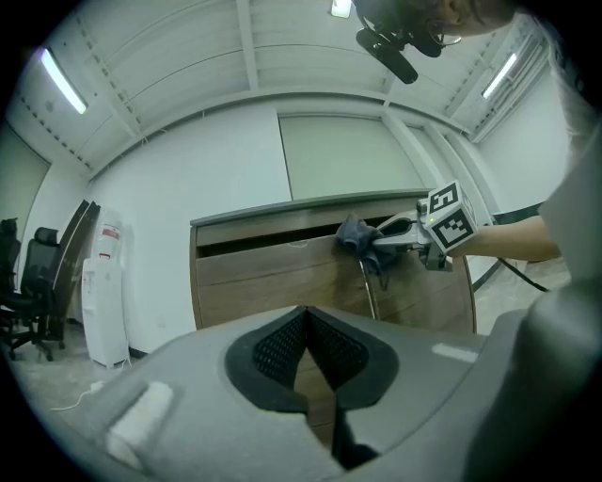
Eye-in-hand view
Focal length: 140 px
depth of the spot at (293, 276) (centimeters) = 27.6
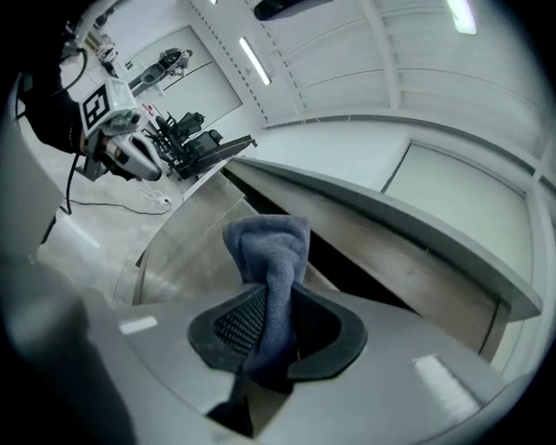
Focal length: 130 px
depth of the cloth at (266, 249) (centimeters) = 10.6
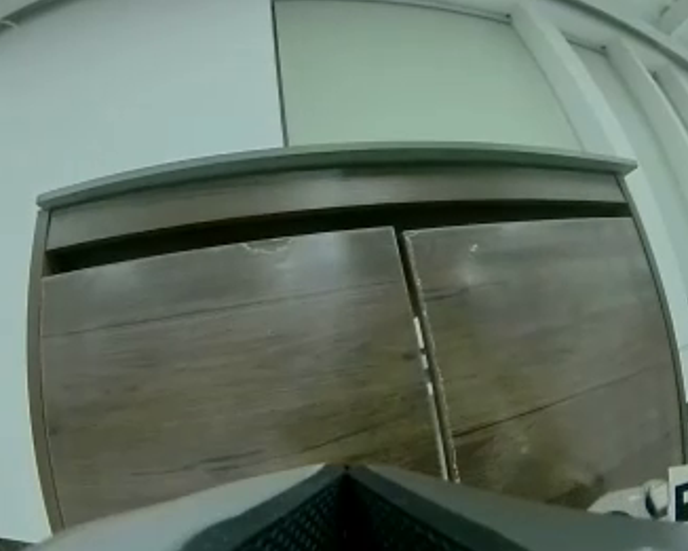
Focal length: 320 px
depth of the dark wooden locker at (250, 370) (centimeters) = 25.0
